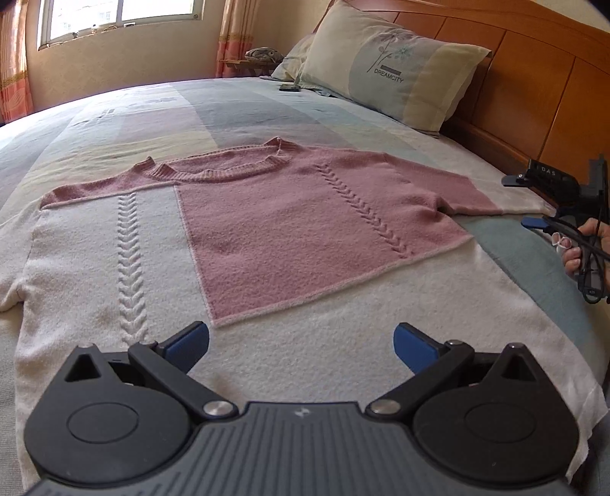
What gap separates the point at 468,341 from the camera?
185mm

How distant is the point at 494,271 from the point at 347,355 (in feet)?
0.662

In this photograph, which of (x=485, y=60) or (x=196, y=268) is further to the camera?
(x=485, y=60)

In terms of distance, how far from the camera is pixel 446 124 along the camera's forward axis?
77.3cm

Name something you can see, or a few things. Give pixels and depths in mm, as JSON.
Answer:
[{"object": "sweater", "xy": [236, 229], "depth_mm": 247}, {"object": "pillow", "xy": [389, 65], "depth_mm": 684}, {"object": "bed", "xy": [134, 111], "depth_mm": 557}]

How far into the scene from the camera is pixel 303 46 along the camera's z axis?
1204 millimetres

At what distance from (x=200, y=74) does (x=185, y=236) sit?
2.342m

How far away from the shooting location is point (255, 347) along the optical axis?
0.536 feet

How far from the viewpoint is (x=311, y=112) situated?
639 mm

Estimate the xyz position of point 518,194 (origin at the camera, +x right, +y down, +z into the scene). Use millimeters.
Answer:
(483, -141, 488)

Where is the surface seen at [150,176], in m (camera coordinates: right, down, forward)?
(-0.183, -0.098, 0.299)

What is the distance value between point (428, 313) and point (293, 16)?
2.437 meters

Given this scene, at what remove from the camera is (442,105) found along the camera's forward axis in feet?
2.146

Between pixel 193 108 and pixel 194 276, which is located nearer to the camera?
pixel 194 276

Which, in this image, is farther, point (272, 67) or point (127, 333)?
point (272, 67)

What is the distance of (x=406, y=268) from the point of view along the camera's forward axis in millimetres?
237

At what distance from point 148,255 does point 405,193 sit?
299 mm

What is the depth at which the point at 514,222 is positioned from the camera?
1.226 ft
